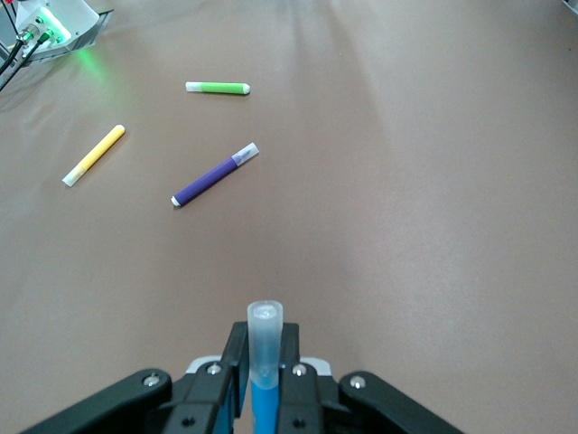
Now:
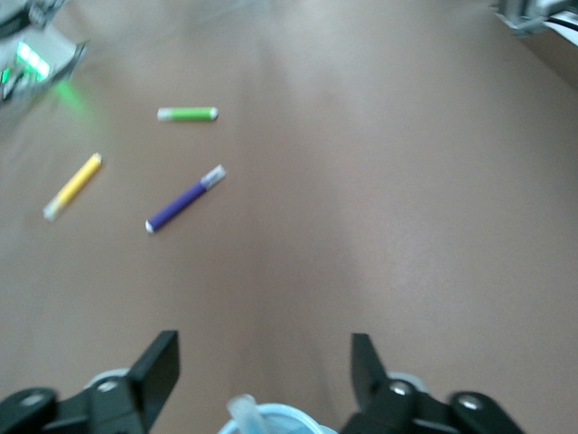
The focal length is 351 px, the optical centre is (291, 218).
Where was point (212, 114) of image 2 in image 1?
[244, 89]
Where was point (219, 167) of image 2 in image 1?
[252, 145]
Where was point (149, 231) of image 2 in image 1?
[175, 205]
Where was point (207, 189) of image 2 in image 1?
[238, 166]
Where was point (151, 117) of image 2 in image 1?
[178, 89]
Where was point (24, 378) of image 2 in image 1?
[38, 349]
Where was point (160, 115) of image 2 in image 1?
[188, 87]
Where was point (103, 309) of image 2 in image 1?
[123, 284]
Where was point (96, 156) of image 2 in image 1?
[119, 126]
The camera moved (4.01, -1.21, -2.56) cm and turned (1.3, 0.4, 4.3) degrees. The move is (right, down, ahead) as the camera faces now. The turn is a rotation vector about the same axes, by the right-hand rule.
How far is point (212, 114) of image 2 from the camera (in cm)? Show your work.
In image 1: (244, 89)
Lens distortion: small
With the camera's turn undone = (244, 89) rotated by (-1.3, -0.4, -4.3) degrees = (233, 102)
Shift in x = 233 − 212 = 21 px
Pixels from centre = 233 − 291 = -58 px
Depth = (focal length × move right − pixels from centre × move ahead) / shift = (351 × 4.01 − (-58) × (-2.56)) / 21 = (1407.51 − 148.48) / 21 = 1259.03 / 21 = 60.0 cm
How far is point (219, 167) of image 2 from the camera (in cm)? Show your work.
In image 1: (252, 145)
Lens distortion: small
With the camera's turn undone = (252, 145) rotated by (-1.3, -0.4, -4.3) degrees = (245, 156)
Shift in x = 245 − 219 = 26 px
Pixels from centre = 245 − 291 = -46 px
Depth = (focal length × move right − pixels from centre × move ahead) / shift = (351 × 4.01 − (-46) × (-2.56)) / 26 = (1407.51 − 117.76) / 26 = 1289.75 / 26 = 49.6 cm
